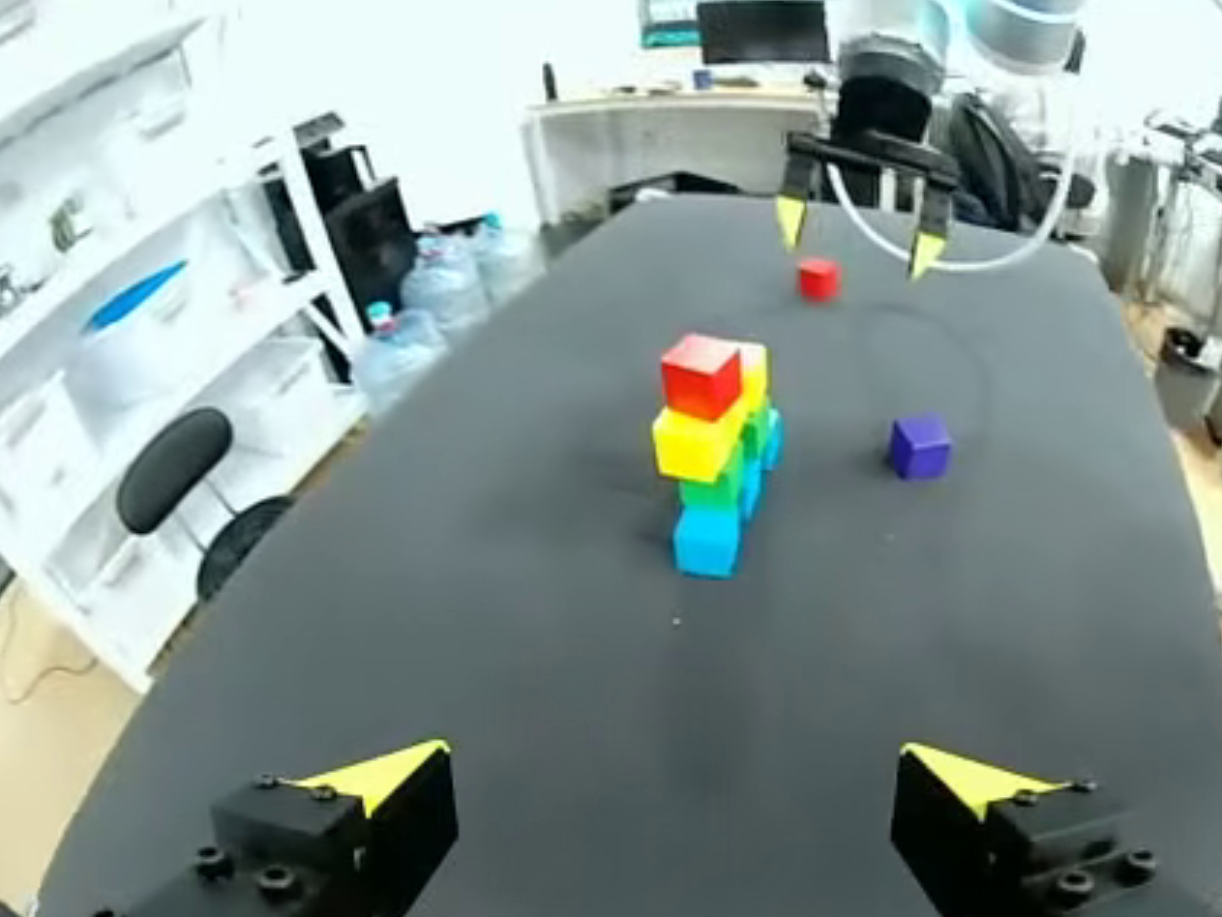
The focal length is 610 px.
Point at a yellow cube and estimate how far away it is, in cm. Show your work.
Location: (692, 445)
Edge pixels: (657, 451), (737, 436)
Span in pixels = √((737 − 657)² + (451 − 436)²) = 81 px
Physical span ≈ 4.2 cm
Depth = focal length × physical span / span in pixels = 610 × 4.2 / 81 = 31.6 cm
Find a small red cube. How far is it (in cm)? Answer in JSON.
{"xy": [814, 271], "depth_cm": 55.6}
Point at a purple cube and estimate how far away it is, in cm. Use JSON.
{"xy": [918, 436], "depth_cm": 37.4}
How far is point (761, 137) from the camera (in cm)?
278.9
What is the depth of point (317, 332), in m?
1.741
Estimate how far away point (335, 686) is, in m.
0.321
